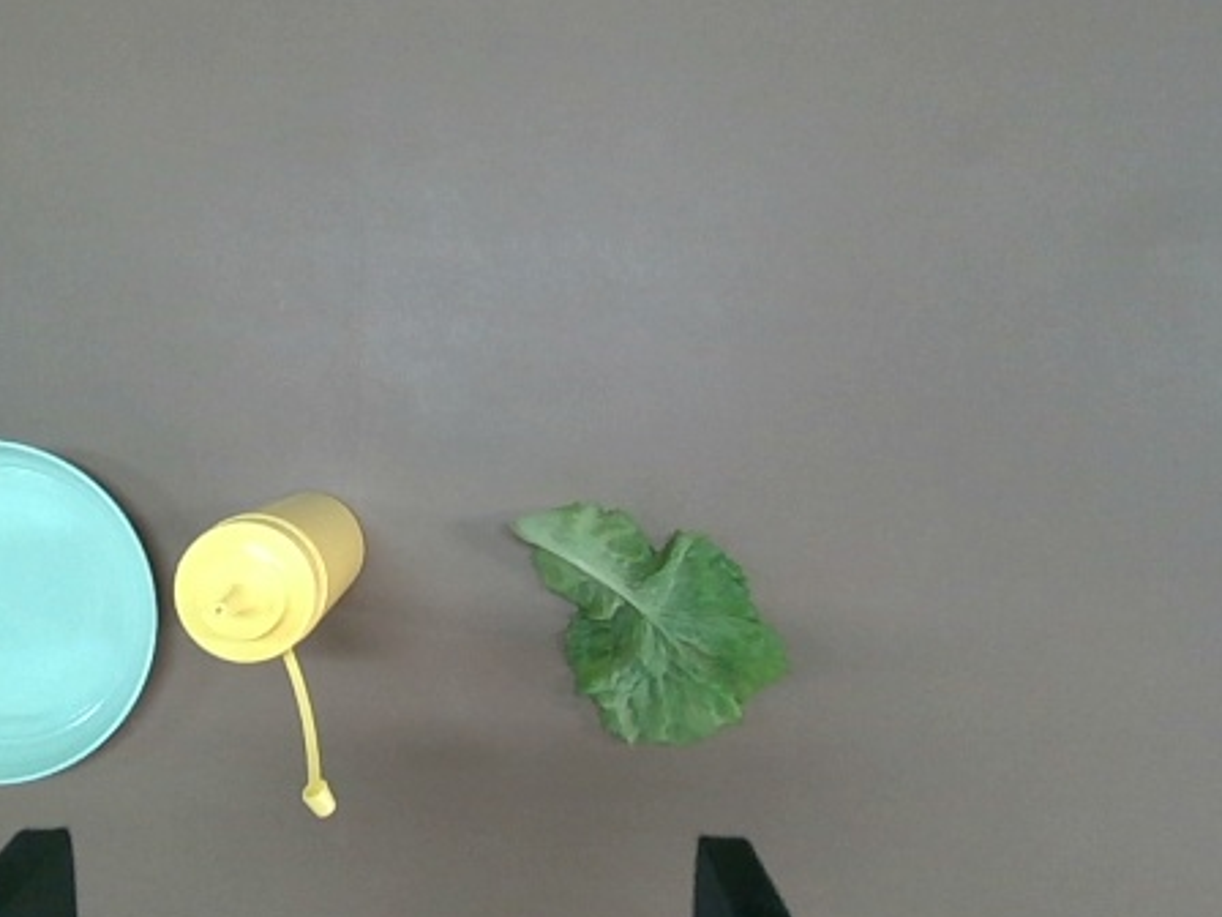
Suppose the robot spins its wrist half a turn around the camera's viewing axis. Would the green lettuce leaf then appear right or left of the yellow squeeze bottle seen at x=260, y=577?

left

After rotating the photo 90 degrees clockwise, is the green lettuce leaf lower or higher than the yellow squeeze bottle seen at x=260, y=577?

lower

